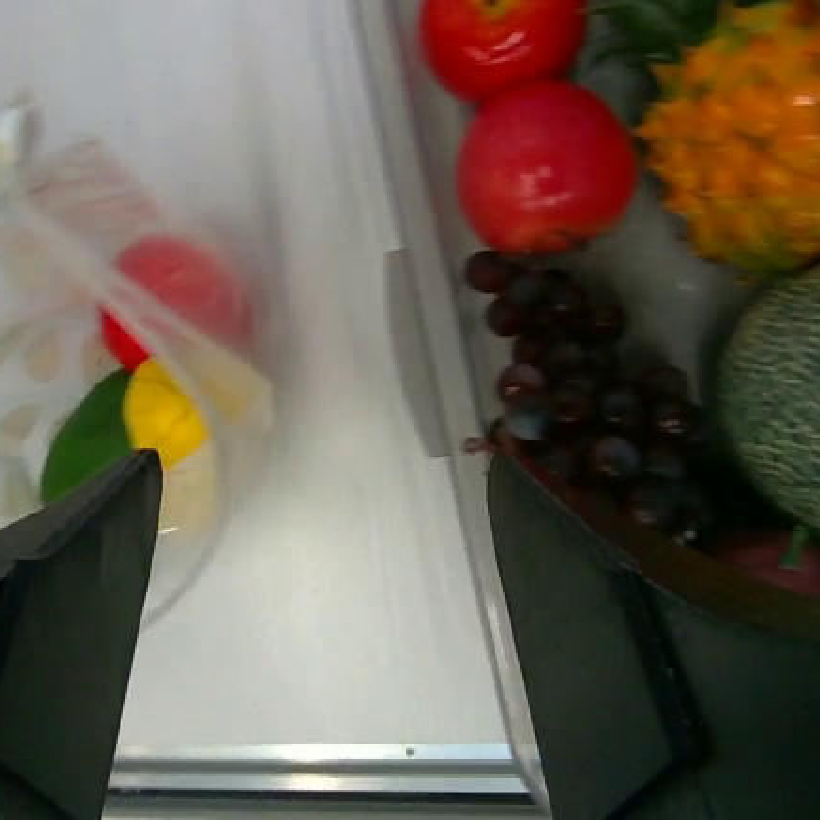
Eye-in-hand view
Were the photo reflected across its vertical midline, where would the spiky orange fruit at 781,139 end up, left or right?
left
If I push the spiky orange fruit at 781,139 from its right side, will it move toward the centre or away from the centre of the photo?
toward the centre
